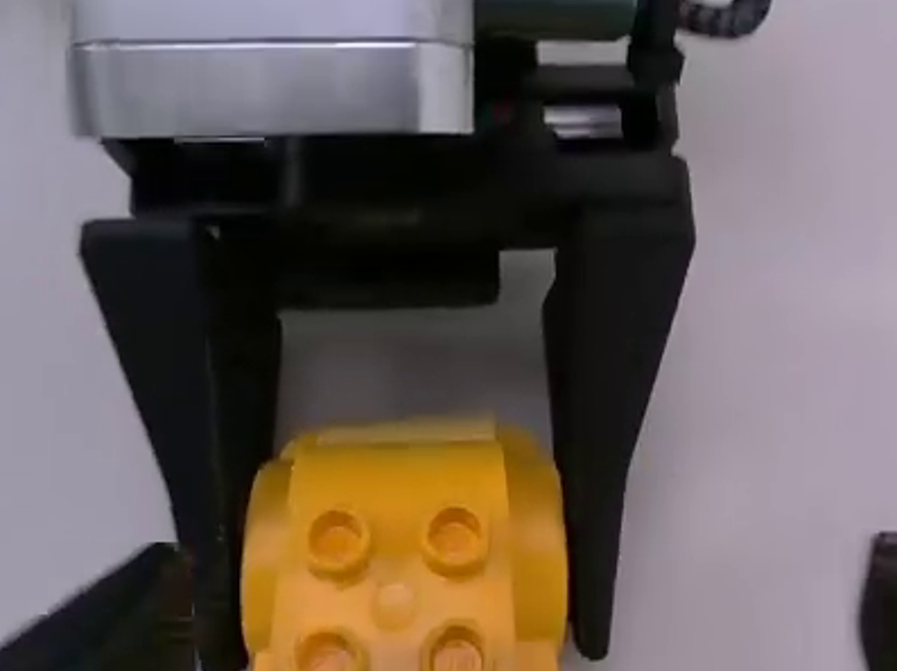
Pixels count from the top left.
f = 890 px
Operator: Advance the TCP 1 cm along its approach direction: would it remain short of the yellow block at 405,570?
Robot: yes
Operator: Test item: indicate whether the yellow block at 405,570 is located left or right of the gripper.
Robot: Left for the yellow block at 405,570.
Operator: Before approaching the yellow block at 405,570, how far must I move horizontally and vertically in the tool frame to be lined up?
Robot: Shift 1.7 cm to the left and 2.0 cm down.
